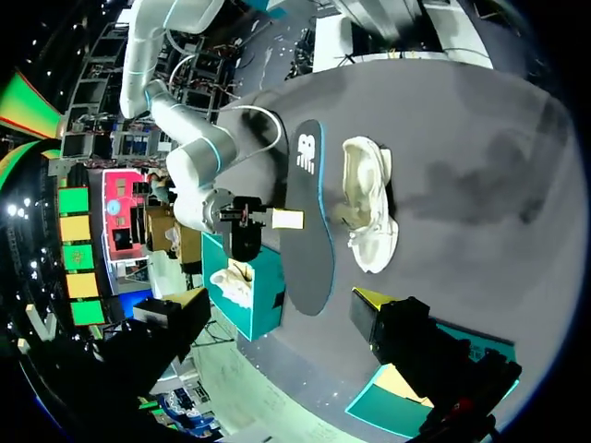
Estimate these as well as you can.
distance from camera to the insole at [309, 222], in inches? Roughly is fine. 10 inches
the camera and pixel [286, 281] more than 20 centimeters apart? yes
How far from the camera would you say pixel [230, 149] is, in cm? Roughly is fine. 43 centimeters
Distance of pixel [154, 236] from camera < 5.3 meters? yes
